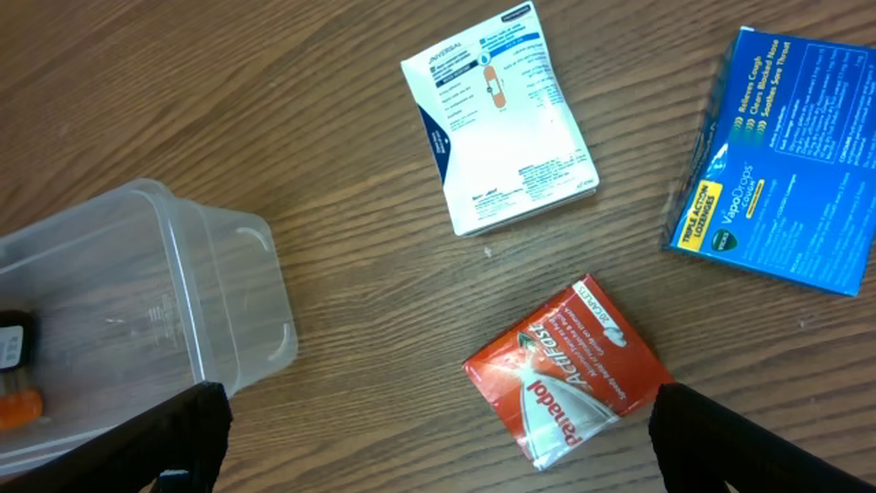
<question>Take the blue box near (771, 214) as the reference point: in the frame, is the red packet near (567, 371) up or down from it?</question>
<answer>down</answer>
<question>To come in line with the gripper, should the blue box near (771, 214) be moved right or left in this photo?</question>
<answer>left</answer>
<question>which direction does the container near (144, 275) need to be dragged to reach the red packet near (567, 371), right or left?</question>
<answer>right</answer>
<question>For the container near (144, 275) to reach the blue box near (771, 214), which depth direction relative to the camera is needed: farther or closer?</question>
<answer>closer</answer>
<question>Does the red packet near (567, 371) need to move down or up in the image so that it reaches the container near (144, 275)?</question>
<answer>up</answer>
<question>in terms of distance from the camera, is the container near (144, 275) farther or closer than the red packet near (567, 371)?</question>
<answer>farther</answer>
